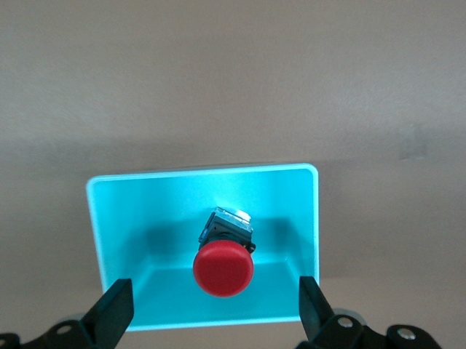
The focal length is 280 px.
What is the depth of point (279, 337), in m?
0.271
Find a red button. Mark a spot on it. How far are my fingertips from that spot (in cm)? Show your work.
Where the fingertips would meet: pixel (217, 284), depth ≈ 16.4 cm
Red button: pixel (223, 267), depth ≈ 17.2 cm
Ahead = object depth - fingertip depth = 17.2 - 16.4 = 0.8 cm
Right of the fingertips ≈ 0.3 cm
Down from the fingertips ≈ -0.8 cm
Total distance = √(ahead² + right² + down²) = √(0.8² + 0.3² + (-0.8)²) = 1.2 cm
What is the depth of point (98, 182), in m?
0.174
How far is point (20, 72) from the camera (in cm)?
22.6
